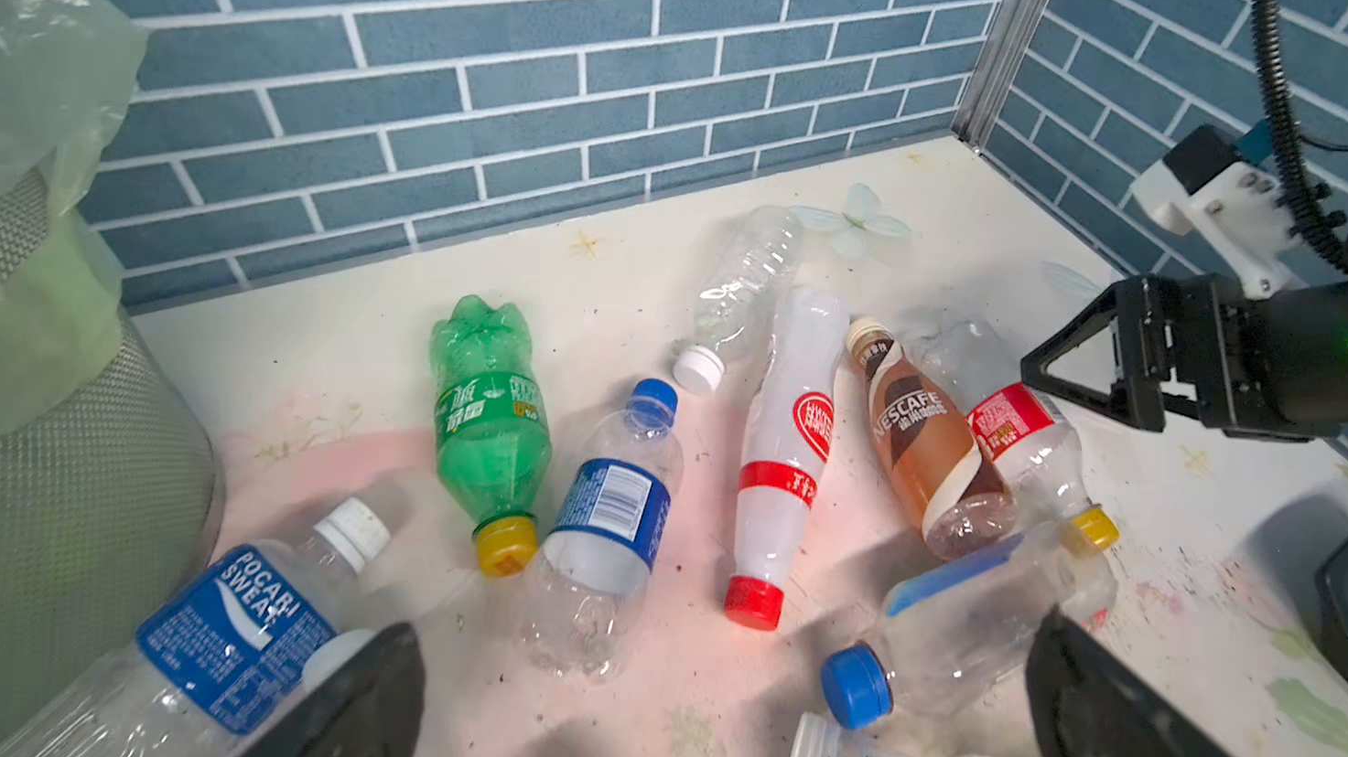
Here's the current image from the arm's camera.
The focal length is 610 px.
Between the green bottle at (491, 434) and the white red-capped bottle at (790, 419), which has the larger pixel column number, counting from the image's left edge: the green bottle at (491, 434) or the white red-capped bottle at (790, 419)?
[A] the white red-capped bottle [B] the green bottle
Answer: A
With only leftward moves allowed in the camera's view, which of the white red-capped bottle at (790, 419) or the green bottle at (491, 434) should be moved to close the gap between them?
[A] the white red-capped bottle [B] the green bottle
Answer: A
